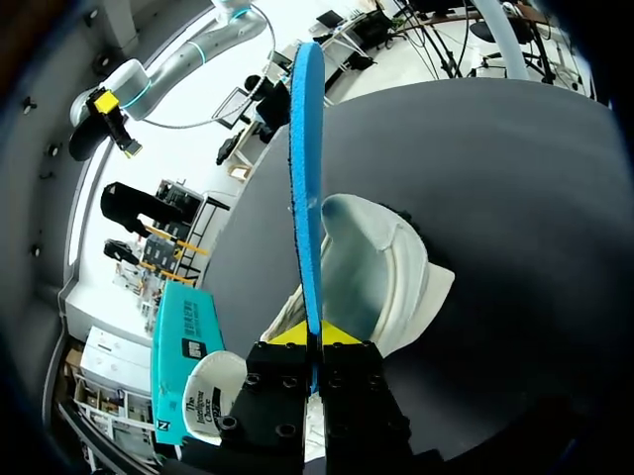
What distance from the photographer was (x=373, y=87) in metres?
1.93

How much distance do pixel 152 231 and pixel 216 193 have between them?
125.9 cm

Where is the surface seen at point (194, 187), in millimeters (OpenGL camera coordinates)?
(-1695, 773, -2520)

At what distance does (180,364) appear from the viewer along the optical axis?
281mm

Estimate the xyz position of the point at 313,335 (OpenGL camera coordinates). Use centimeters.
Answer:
(-0.1, -4.7, -9.7)

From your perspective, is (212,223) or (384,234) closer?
(384,234)

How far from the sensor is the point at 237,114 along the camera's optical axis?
7.864 feet

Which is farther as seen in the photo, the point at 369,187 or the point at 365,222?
the point at 369,187

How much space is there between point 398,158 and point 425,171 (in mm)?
52

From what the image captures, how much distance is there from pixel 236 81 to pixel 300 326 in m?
3.48

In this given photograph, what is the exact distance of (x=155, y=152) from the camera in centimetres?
205.9

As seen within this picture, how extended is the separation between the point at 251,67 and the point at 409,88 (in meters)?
3.34

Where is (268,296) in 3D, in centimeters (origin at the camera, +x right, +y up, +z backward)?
(-8.2, -9.5, -35.3)

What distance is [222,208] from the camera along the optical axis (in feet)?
8.82

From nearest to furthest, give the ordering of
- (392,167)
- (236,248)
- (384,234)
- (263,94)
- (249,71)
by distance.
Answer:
(384,234) < (392,167) < (236,248) < (263,94) < (249,71)

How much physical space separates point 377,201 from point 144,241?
328.3cm

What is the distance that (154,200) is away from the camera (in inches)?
63.04

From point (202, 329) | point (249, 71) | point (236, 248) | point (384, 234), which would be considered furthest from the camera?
point (249, 71)

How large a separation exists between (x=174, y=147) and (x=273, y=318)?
301.7 centimetres

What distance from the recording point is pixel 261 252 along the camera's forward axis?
44.1cm

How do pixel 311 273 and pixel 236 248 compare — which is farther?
pixel 236 248

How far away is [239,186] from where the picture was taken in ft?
9.42

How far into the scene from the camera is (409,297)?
106mm
